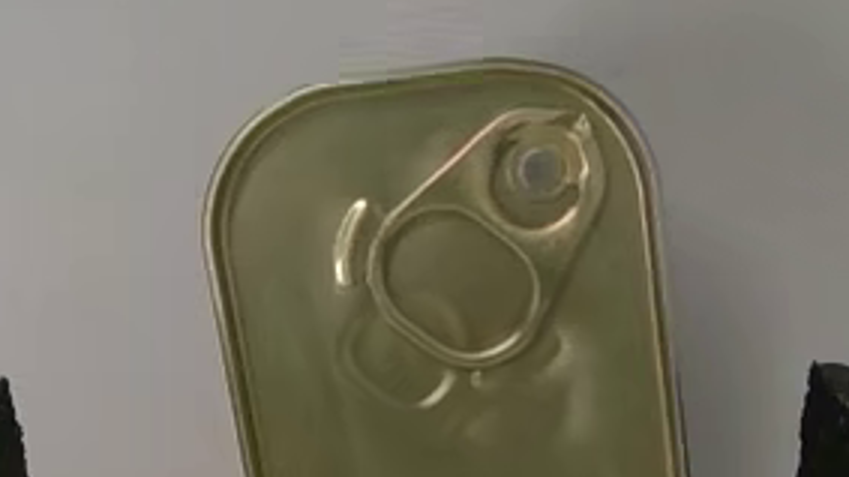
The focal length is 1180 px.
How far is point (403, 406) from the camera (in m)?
0.154
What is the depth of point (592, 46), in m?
0.191
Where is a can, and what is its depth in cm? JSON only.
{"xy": [433, 238], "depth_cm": 14.9}
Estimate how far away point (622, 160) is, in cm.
14.4
